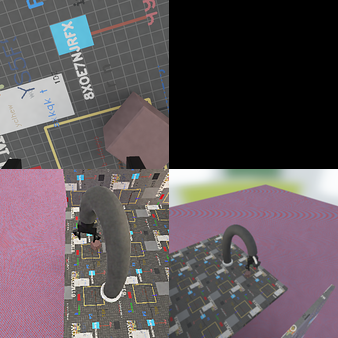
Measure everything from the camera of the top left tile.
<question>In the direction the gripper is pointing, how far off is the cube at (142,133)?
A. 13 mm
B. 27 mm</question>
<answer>A</answer>
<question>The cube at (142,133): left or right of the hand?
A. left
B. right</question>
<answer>B</answer>
